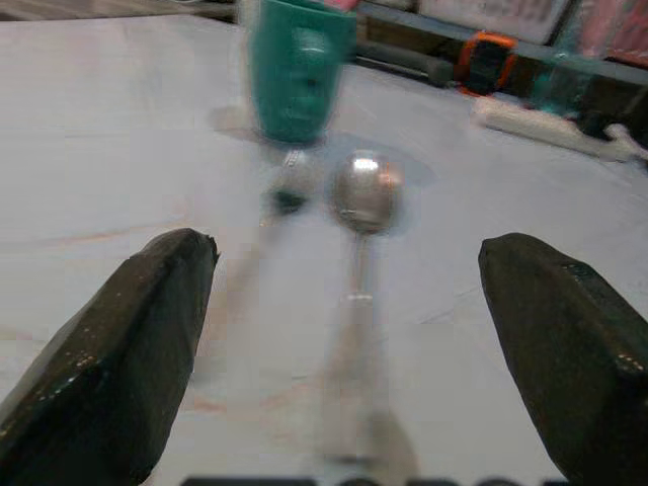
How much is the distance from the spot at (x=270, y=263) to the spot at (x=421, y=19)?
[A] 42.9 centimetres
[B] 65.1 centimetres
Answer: [B] 65.1 centimetres
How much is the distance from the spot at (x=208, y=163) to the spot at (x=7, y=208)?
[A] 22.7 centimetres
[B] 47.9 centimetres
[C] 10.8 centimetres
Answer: [C] 10.8 centimetres
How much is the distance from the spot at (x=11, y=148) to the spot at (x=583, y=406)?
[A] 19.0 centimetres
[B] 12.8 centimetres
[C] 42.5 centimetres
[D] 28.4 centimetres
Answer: [D] 28.4 centimetres
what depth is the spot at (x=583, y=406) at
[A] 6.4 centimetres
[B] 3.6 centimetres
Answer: [A] 6.4 centimetres
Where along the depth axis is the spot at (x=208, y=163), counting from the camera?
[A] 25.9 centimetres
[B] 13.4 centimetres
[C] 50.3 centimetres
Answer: [A] 25.9 centimetres
